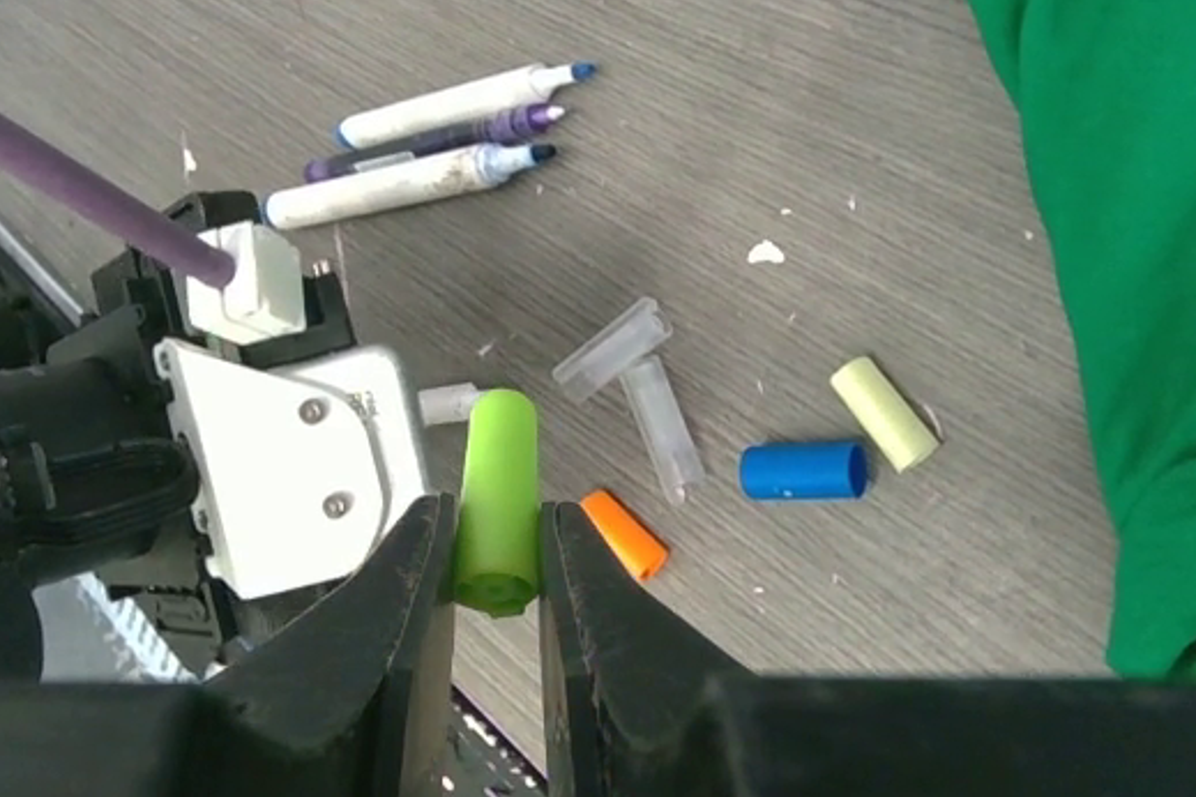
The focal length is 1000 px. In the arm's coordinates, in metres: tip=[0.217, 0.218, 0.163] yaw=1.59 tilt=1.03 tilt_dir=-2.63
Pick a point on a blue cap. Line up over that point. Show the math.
Blue cap: at (814, 471)
Spot straight below the gripper: (828, 464)
Gap right in the image: about -0.003 m
Gap up in the image: about -0.002 m
Image right, in the arm's axes = (cos(yaw), sin(yaw)) = (cos(1.59), sin(1.59)) = (-0.019, 1.000)
Image up, in the arm's axes = (-sin(yaw), cos(yaw)) = (-1.000, -0.019)
Move = gap right * image right + gap up * image up = -0.003 * (-0.019, 1.000) + (-0.002) * (-1.000, -0.019) = (0.002, -0.003) m
Target = tip + move = (0.217, 0.218) + (0.002, -0.003) = (0.219, 0.215) m
Length of the move = sqrt(0.002^2 + (-0.003)^2) = 0.004 m
Lined up to begin with (within 0.02 m)? 0.004 < 0.02, so yes
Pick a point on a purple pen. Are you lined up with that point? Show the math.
Purple pen: at (528, 120)
Spot straight below the gripper: (828, 464)
Gap right in the image: about -0.097 m
Gap up in the image: about 0.105 m
Image right, in the arm's axes = (cos(yaw), sin(yaw)) = (cos(1.59), sin(1.59)) = (-0.019, 1.000)
Image up, in the arm's axes = (-sin(yaw), cos(yaw)) = (-1.000, -0.019)
Move = gap right * image right + gap up * image up = -0.097 * (-0.019, 1.000) + 0.105 * (-1.000, -0.019) = (-0.103, -0.099) m
Target = tip + move = (0.217, 0.218) + (-0.103, -0.099) = (0.114, 0.119) m
Length of the move = sqrt((-0.103)^2 + (-0.099)^2) = 0.143 m
Lined up (within 0.02 m)? 0.143 >= 0.02, so no
